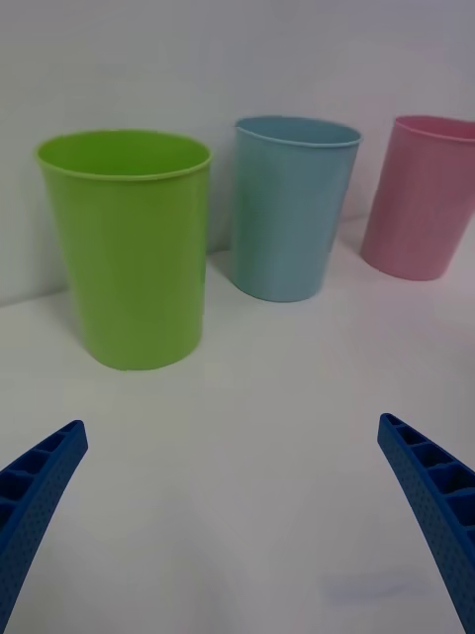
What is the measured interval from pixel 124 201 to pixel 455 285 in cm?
55.9

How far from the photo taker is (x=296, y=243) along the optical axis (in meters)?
0.512

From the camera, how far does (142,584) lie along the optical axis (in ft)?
0.904

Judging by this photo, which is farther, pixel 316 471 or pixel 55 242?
pixel 55 242

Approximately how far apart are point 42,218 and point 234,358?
0.304 metres

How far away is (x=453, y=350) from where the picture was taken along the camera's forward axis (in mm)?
502

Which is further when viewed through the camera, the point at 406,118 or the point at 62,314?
the point at 406,118

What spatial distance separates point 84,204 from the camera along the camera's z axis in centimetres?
32.1

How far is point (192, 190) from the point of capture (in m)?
0.346

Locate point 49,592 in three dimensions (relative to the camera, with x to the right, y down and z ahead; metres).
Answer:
(-0.130, 0.191, 0.268)

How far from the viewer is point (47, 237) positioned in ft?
1.685

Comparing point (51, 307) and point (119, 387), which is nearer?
point (119, 387)

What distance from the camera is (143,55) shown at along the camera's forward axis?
0.459 meters

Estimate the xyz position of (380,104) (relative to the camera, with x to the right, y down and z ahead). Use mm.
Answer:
(255, -378, 680)

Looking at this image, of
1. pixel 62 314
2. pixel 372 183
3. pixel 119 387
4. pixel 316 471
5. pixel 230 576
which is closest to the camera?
pixel 230 576

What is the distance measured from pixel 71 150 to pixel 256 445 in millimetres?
357

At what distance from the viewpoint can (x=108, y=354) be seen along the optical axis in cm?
43.3

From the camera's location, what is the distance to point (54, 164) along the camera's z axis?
1.264ft

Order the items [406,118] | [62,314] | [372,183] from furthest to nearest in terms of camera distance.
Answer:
1. [372,183]
2. [406,118]
3. [62,314]

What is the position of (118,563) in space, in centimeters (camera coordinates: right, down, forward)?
(-8.7, 18.1, 28.5)

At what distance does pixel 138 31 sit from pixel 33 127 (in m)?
0.163

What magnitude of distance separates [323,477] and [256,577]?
103 millimetres

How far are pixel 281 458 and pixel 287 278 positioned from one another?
0.865 ft
